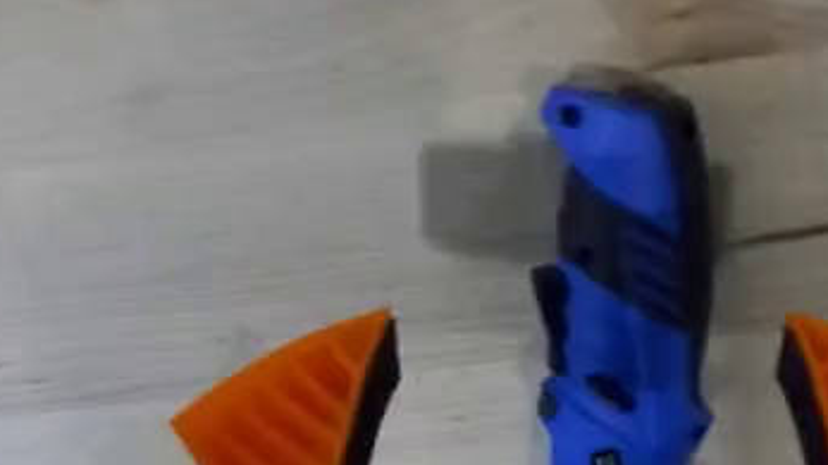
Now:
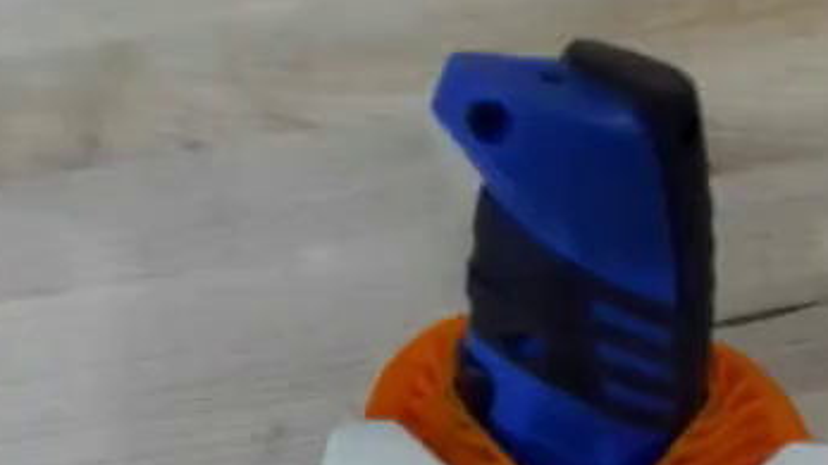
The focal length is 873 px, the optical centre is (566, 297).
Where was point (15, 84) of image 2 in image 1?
out of view
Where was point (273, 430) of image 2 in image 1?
[238, 333]
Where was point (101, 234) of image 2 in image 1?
[3, 108]
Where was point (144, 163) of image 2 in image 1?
[35, 18]
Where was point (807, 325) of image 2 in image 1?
out of view
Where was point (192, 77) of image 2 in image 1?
out of view
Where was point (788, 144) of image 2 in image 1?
out of view
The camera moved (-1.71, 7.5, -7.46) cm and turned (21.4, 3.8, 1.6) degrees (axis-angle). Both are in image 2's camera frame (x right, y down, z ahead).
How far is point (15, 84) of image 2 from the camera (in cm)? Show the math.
Match in image 1: out of view, so can't triangulate
Estimated depth ≈ 34.9 cm
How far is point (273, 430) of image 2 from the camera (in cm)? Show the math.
Match in image 1: (238, 333)
Lens distortion: small
With the camera's turn undone = (238, 333) rotated by (-21.4, -3.8, -1.6) degrees = (140, 700)
Shift in y = 700 - 430 = 270 px
Pixels from centre = 700 - 297 = 403 px
Depth = (focal length * move down - pixels from centre * move ahead) / shift = (873 * 7.5 - 403 * (-7.46)) / 270 = (6547.5 - (-3006.38)) / 270 = 9553.88 / 270 = 35.4 cm
